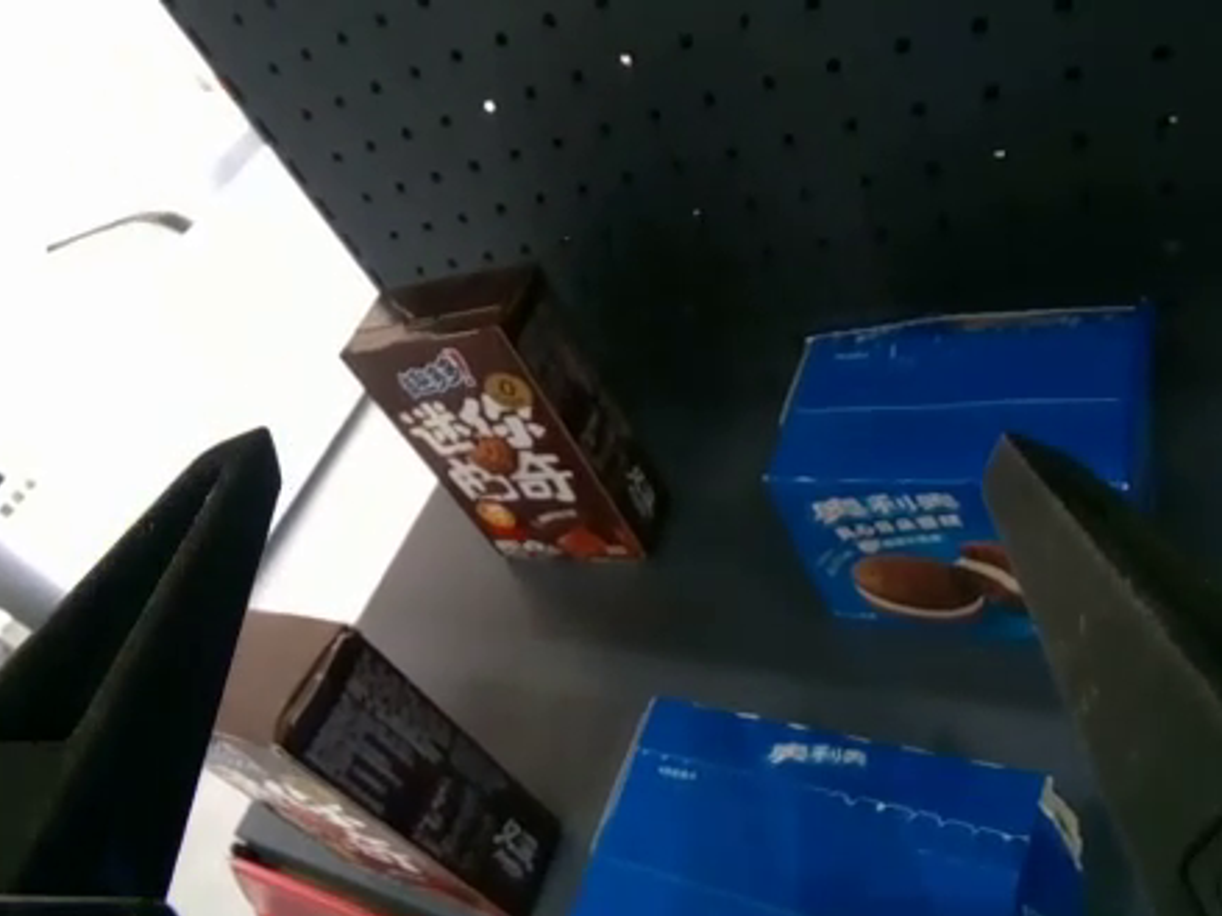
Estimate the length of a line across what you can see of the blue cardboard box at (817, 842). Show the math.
Physical size ≈ 12.1 cm
Endpoints: (597, 842), (1078, 842)
Size in the image = 1078 − 597 = 481 px
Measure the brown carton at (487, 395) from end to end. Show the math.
Physical size ≈ 15.1 cm
Endpoints: (424, 286), (582, 558)
Size in the image = √((582 − 424)² + (558 − 286)²) = 315 px
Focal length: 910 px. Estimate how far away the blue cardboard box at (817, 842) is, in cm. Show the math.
Depth = focal length × physical size / size in the image = 910 × 12.1 / 481 = 22.9 cm
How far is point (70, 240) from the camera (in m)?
2.141
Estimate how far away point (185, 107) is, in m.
2.297
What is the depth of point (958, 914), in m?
0.198
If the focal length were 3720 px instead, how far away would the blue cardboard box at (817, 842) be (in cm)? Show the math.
Depth = focal length × physical size / size in the image = 3720 × 12.1 / 481 = 93.6 cm
